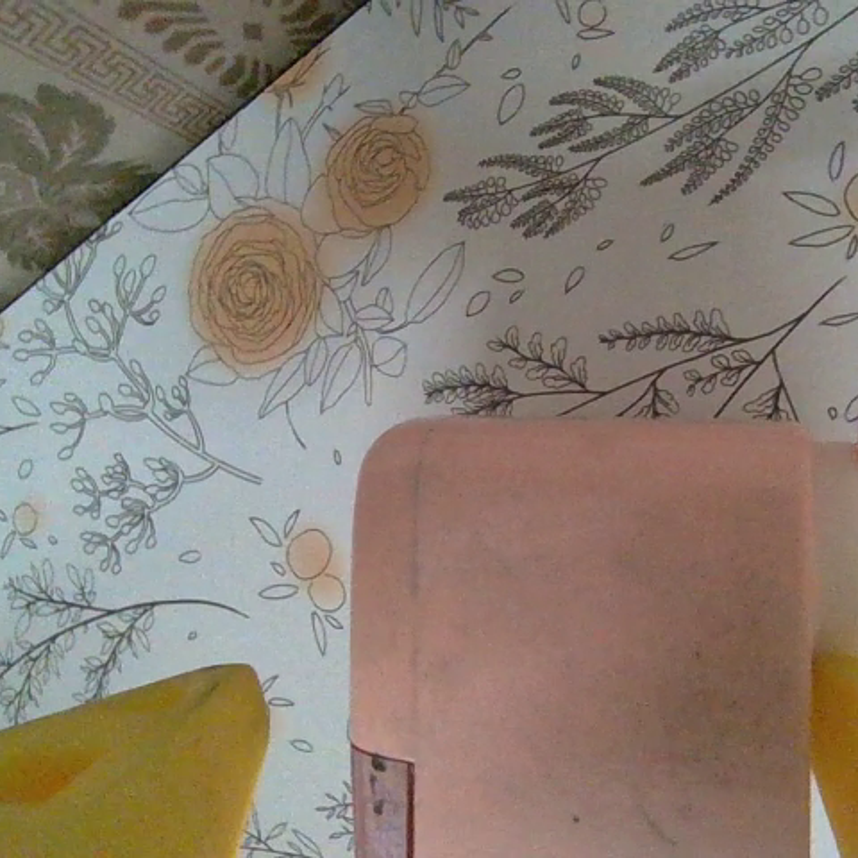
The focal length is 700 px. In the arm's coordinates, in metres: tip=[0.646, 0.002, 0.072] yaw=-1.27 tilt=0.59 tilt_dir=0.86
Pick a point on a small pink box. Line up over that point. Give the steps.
Small pink box: at (594, 628)
Going straight down, the gripper lands at: (536, 694)
Error right in the image ~ 0.011 m
Error up in the image ~ 0.011 m
Image right, in the arm's axes = (cos(yaw), sin(yaw)) = (cos(-1.27), sin(-1.27)) = (0.296, -0.955)
Image up, in the arm's axes = (-sin(yaw), cos(yaw)) = (0.955, 0.296)
Move = error right * image right + error up * image up = 0.011 * (0.296, -0.955) + 0.011 * (0.955, 0.296) = (0.014, -0.007) m
Target = tip + move = (0.646, 0.002) + (0.014, -0.007) = (0.660, -0.005) m
Length of the move = sqrt(0.014**2 + (-0.007)**2) = 0.016 m
Lined up already (within 0.02 m)? 0.016 < 0.02, so yes
